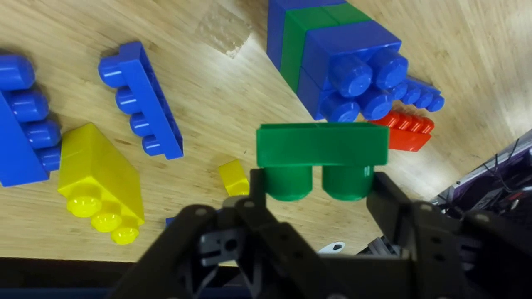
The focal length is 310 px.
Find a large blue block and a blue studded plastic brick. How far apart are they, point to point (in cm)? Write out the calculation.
Large blue block: pixel (351, 57), depth: about 21.5 cm
Blue studded plastic brick: pixel (124, 69), depth: about 25.2 cm
Difference in the image plane: about 17.7 cm
Depth difference = 25.2 - 21.5 = 3.7 cm
Distance = sqrt(difference in the image plane^2 + depth difference^2) = sqrt(17.7^2 + 3.7^2) = 18.1 cm
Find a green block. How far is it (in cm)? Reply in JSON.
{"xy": [305, 19], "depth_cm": 24.7}
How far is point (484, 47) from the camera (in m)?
0.453
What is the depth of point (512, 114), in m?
0.644
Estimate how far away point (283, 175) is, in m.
0.142
